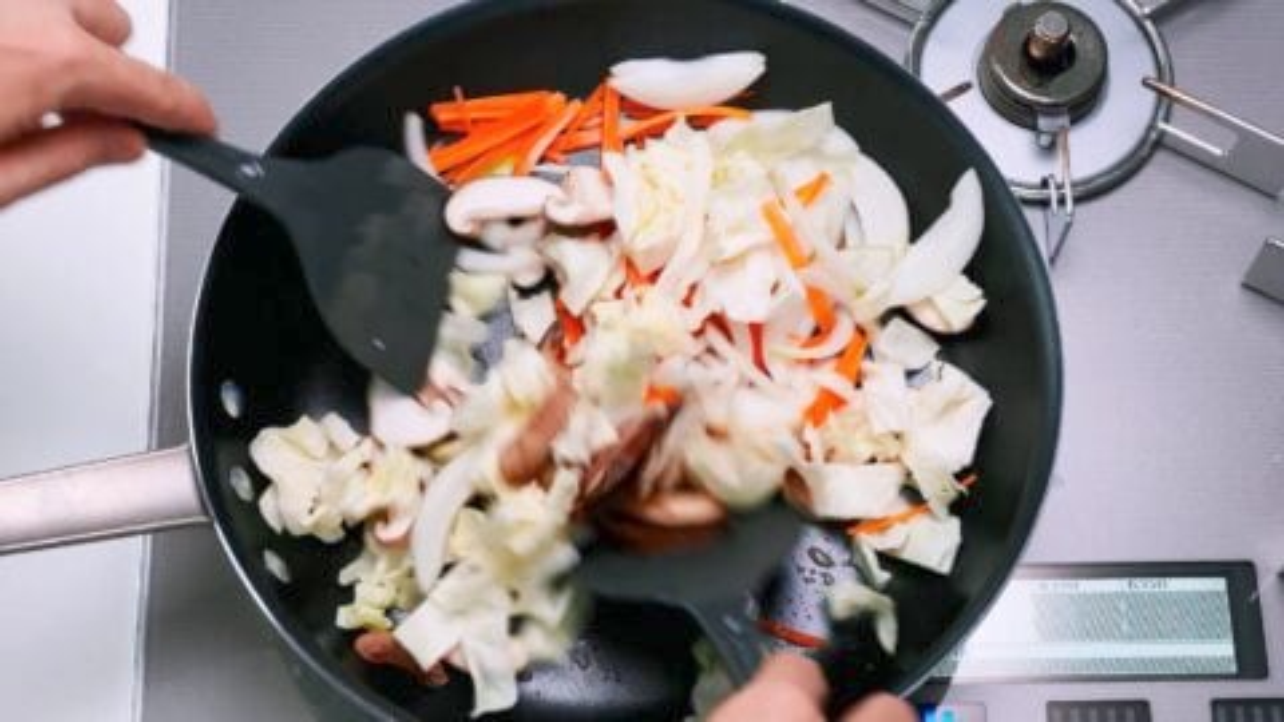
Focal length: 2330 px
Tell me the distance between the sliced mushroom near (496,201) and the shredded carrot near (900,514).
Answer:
17.2 cm
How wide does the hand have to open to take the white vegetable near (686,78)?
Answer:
1.5 cm
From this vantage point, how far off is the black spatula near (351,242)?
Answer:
75.2 cm
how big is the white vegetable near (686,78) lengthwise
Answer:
5.4 cm
